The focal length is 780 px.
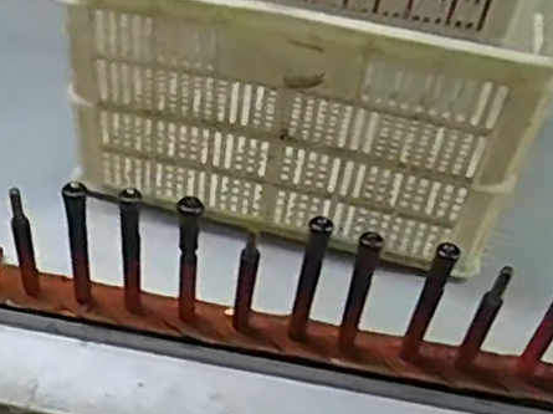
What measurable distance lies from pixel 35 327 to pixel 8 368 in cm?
4.9

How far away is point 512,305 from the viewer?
872 millimetres

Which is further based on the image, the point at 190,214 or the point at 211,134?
the point at 211,134

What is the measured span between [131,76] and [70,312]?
0.24m

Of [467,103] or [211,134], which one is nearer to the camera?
[467,103]

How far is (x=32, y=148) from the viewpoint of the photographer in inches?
41.89

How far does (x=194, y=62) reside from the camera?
74.0 centimetres

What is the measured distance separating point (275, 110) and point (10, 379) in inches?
14.04

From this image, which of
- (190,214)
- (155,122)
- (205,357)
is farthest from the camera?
(155,122)

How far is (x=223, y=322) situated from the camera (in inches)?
28.58

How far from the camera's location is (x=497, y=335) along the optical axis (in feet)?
2.99

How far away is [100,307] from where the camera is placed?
2.404ft

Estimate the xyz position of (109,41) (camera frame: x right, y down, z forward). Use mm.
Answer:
(-160, -158, 744)

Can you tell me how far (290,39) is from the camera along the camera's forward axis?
70.6cm

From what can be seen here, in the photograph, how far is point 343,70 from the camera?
0.72 meters

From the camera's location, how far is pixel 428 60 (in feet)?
2.28

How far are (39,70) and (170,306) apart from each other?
19.68 inches

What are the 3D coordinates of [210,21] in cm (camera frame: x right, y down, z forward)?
(-6.0, -16.5, 70.7)

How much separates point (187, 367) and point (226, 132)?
241 mm

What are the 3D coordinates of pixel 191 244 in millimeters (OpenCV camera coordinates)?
(-72, 32, 658)

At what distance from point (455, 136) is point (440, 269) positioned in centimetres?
14.4

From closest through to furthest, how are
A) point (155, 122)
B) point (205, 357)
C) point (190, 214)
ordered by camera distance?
point (190, 214) < point (205, 357) < point (155, 122)
